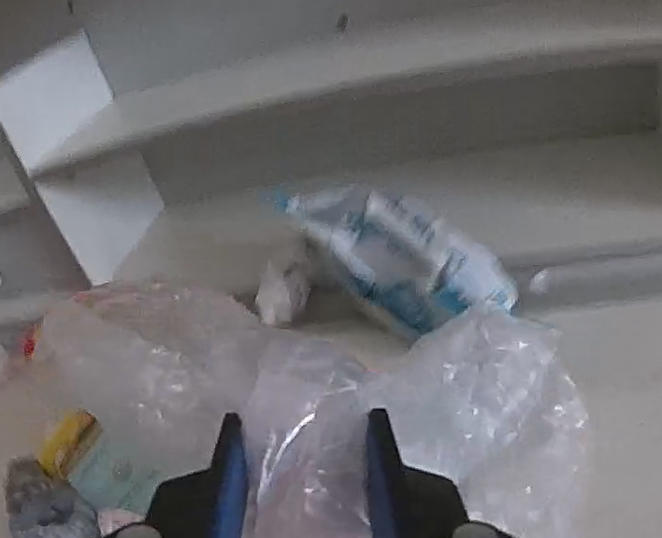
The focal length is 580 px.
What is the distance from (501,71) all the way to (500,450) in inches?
9.27

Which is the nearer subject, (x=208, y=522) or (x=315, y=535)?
(x=208, y=522)

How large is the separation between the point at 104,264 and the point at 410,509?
44.4 centimetres

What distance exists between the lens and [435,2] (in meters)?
0.419

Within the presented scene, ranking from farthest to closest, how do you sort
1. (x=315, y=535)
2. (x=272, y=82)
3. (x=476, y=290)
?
1. (x=272, y=82)
2. (x=476, y=290)
3. (x=315, y=535)

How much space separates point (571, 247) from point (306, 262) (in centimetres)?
16.7

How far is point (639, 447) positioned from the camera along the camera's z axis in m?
0.209

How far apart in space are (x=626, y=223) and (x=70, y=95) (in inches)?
17.75

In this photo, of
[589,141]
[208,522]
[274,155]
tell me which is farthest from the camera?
[274,155]

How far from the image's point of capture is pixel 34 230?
453 millimetres

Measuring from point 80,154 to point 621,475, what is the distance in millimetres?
386

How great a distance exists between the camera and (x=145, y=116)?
399 millimetres

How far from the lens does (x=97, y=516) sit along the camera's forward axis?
0.239 meters

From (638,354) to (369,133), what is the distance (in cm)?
31.0

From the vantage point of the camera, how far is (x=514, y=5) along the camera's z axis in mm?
386

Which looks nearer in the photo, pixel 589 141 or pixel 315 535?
pixel 315 535

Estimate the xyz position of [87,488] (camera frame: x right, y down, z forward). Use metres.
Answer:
(-0.125, 0.112, 0.260)

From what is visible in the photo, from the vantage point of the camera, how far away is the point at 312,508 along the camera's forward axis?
10.9 cm

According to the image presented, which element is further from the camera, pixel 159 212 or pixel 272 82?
pixel 159 212

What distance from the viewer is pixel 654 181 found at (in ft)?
1.196

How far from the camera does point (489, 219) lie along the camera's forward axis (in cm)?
38.4

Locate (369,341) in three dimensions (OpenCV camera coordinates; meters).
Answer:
(0.022, 0.040, 0.317)

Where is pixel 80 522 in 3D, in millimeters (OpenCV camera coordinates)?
(-115, 117, 229)
